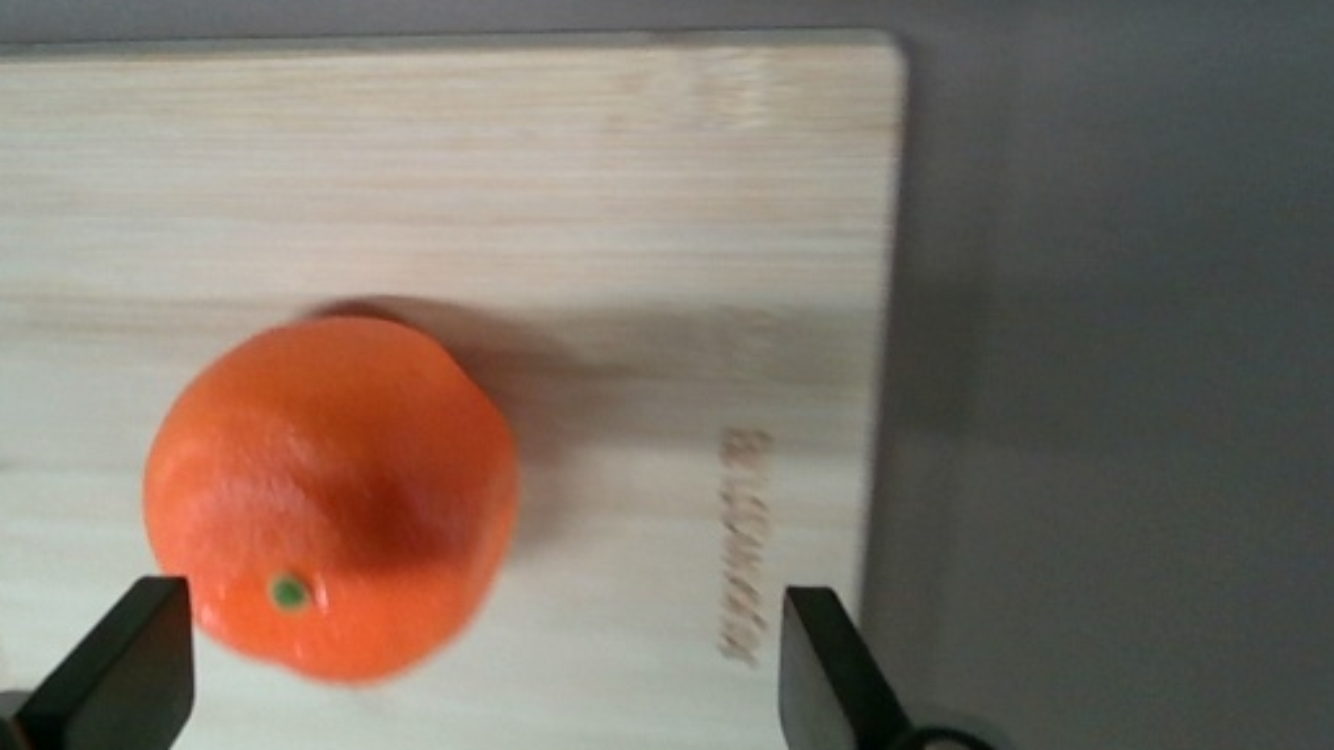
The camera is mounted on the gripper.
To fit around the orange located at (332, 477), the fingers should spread 0.073 metres.
